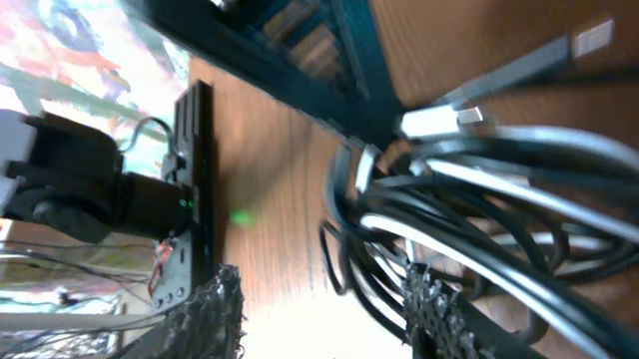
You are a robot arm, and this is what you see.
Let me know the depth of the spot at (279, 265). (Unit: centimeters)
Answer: ~27.2 centimeters
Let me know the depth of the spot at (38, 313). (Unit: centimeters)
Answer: ~118.5 centimeters
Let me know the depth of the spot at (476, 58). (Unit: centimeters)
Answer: ~21.4 centimeters
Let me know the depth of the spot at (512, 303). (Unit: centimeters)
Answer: ~16.1 centimeters
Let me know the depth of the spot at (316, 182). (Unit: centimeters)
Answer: ~27.4 centimeters
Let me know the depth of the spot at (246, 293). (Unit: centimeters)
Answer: ~28.8 centimeters
